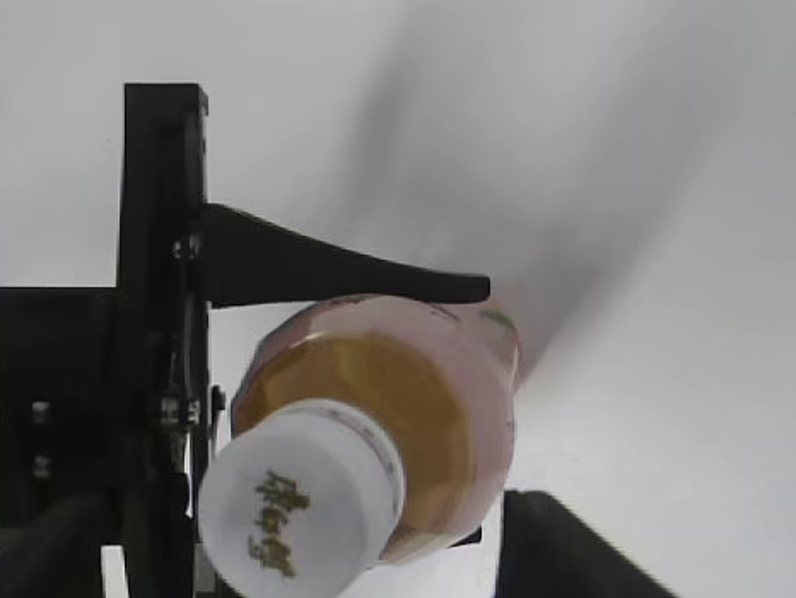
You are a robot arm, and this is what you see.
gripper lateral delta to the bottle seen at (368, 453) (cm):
right by 1.0
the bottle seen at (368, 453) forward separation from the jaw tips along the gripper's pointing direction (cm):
0.7
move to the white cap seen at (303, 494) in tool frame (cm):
right by 0.0 / up by 1.0 / forward by 0.0
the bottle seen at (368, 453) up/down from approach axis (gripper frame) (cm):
up by 1.3
